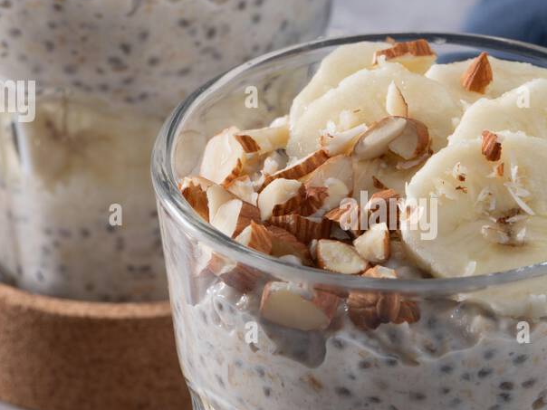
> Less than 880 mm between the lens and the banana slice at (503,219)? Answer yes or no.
yes
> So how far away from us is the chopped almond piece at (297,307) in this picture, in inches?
Maybe 15 in.
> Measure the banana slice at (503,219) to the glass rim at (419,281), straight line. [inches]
Close to 1 in.
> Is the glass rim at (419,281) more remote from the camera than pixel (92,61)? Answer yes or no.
no
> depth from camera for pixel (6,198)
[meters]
The camera is 0.52 m from pixel (6,198).
